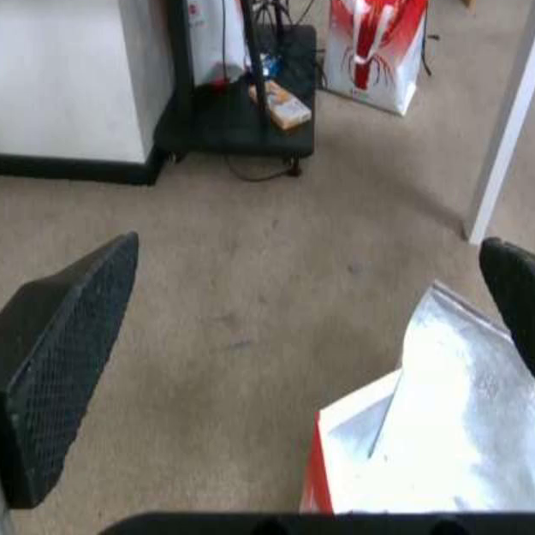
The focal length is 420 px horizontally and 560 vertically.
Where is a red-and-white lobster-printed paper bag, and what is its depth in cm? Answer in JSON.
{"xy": [380, 1], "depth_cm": 120.9}
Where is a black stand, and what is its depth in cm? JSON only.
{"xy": [217, 121], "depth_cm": 114.1}
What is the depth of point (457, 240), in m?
0.98
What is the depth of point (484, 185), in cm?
89.5
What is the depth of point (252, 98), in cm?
121.4
